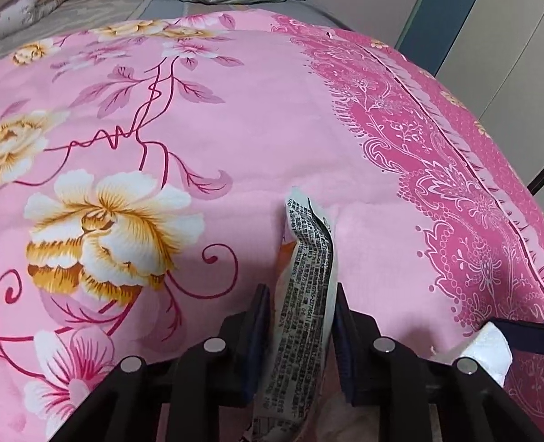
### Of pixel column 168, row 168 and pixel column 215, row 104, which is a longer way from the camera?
pixel column 215, row 104

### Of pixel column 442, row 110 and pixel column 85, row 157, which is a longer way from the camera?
pixel column 442, row 110

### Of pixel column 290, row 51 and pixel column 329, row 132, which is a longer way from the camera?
pixel column 290, row 51

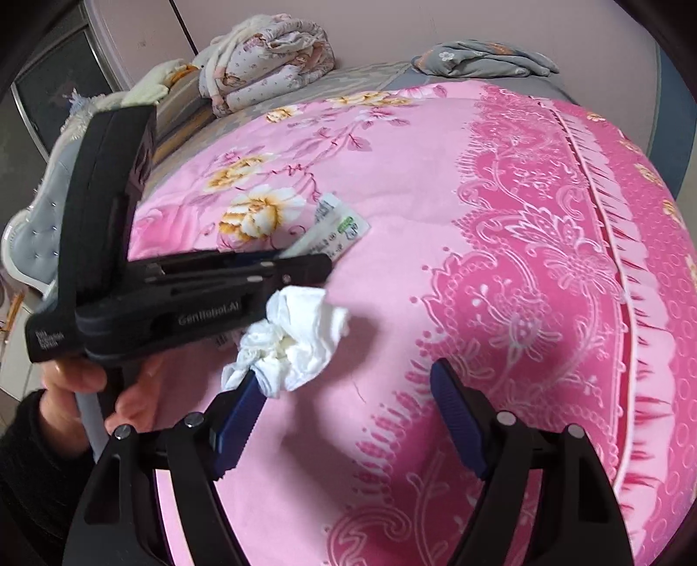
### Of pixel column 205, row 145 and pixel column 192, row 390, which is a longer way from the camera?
pixel column 205, row 145

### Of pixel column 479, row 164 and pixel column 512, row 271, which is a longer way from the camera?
pixel column 479, row 164

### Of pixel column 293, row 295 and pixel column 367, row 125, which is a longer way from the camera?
pixel column 367, row 125

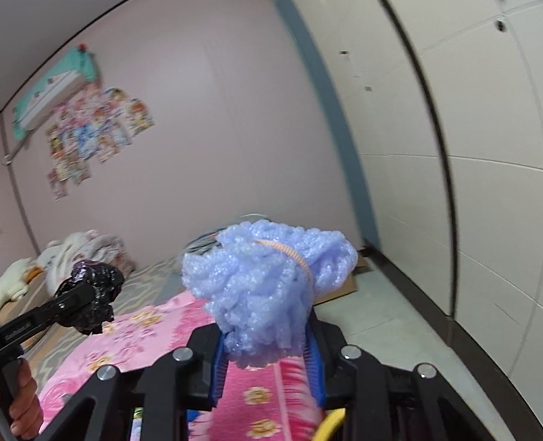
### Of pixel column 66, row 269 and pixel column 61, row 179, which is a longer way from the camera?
pixel column 61, row 179

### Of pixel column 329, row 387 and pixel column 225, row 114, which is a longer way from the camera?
pixel column 225, row 114

